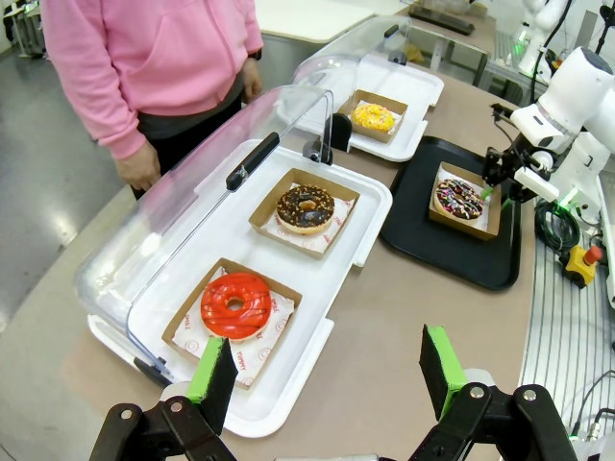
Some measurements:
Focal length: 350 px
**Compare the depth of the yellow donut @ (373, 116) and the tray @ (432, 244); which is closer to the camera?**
The tray

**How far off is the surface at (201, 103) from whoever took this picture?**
Around 67.7 centimeters

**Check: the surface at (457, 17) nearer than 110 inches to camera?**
Yep

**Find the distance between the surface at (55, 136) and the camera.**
Around 202.0 centimeters

